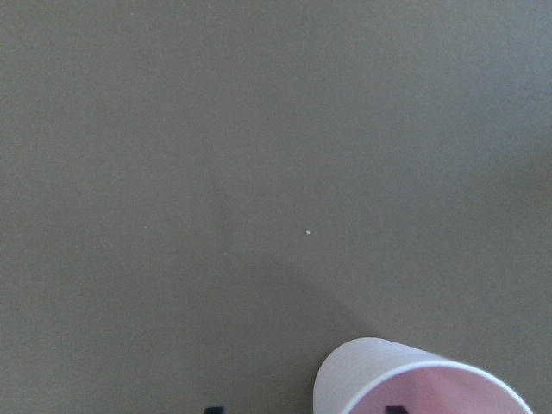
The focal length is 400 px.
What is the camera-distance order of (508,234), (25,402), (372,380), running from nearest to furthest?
1. (372,380)
2. (25,402)
3. (508,234)

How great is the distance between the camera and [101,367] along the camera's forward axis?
20.8 centimetres

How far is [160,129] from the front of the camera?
222 mm

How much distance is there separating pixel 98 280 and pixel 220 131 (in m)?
0.103

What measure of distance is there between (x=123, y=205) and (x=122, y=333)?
67 mm

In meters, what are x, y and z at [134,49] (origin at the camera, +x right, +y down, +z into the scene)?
(-0.080, -0.090, 0.226)

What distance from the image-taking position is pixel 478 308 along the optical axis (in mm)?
224

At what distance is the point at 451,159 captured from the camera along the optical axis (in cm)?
23.1

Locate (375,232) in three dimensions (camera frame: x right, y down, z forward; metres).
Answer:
(0.055, 0.013, 0.224)

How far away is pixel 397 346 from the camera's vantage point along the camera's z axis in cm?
20.2

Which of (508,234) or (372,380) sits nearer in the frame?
(372,380)

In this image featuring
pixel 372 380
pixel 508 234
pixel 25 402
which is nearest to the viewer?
pixel 372 380

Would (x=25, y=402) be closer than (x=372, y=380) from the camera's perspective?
No

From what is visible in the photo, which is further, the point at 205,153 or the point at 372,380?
the point at 205,153

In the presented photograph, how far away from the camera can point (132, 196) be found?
218 millimetres

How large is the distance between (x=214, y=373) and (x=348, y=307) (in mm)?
79

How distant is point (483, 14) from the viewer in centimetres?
24.2

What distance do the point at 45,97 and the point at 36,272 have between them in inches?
3.77

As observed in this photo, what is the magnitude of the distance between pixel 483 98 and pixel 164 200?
0.194 m

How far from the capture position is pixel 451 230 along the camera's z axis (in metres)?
0.227

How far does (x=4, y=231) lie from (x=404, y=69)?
23.9 cm

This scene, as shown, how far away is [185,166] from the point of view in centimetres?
22.1

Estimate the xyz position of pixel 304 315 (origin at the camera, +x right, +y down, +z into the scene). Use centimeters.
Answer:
(1.5, 5.7, 21.7)
